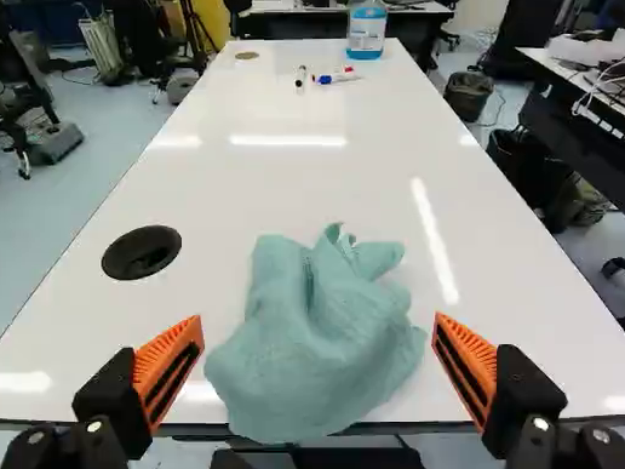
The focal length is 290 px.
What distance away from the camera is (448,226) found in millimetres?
353

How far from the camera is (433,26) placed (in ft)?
6.272

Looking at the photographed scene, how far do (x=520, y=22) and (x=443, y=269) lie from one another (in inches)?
148.47

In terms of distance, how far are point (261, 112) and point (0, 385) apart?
0.556 m

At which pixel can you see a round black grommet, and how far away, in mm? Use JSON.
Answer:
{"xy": [142, 252], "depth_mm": 300}

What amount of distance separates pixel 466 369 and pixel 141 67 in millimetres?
4002

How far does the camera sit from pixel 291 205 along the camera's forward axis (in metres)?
0.378

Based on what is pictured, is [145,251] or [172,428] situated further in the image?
[145,251]

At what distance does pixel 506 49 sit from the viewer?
2977 mm

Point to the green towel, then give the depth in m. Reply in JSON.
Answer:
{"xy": [317, 333], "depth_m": 0.187}

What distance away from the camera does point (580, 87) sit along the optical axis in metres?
0.726

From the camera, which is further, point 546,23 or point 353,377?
point 546,23

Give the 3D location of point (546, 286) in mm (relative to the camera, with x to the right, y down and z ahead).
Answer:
(233, 52, 279)

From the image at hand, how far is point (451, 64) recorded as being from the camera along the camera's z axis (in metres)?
3.386

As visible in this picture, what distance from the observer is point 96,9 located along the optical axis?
396.3 cm

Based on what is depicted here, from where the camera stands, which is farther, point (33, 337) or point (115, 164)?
point (115, 164)

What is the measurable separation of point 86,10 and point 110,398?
5.614 metres

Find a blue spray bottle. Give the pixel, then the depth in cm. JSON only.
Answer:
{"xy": [367, 15], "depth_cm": 79.3}

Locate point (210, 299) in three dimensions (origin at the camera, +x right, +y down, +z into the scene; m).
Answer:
(-0.092, 0.059, 0.257)

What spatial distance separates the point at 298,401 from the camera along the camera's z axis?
165 mm
